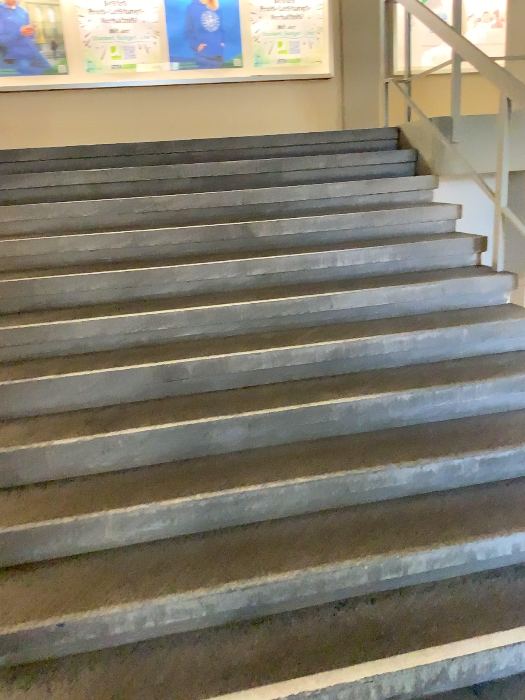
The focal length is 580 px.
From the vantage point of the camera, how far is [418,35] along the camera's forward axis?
4070 mm

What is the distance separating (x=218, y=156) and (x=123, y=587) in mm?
2843

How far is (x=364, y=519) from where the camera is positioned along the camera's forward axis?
210 centimetres

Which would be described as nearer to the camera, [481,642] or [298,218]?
[481,642]

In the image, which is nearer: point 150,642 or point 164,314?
point 150,642

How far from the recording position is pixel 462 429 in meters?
2.43

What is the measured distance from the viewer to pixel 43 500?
209cm

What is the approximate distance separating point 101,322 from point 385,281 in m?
1.46

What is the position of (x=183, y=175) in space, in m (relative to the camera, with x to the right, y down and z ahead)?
(-0.49, -1.05, 3.65)

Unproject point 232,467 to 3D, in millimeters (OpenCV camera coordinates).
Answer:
(-110, 479, 2225)

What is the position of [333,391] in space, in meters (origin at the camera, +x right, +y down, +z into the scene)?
(0.31, 0.21, 2.47)

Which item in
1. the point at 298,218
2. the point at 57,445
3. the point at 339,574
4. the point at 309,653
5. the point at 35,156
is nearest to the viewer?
the point at 309,653

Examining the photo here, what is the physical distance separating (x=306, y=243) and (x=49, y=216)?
144 centimetres

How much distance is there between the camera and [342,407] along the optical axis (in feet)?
7.86

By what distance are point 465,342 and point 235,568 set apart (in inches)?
60.0

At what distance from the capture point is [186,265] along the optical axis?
306 centimetres

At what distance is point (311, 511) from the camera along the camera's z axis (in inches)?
84.5

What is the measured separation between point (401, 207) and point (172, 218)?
1.36 meters

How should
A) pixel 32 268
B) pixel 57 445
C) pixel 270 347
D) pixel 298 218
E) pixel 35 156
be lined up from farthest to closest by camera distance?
pixel 35 156, pixel 298 218, pixel 32 268, pixel 270 347, pixel 57 445

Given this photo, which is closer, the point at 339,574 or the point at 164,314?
the point at 339,574

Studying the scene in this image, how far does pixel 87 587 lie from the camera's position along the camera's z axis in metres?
1.84

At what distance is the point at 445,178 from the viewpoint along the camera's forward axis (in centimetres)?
378

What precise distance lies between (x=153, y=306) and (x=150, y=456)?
846 mm
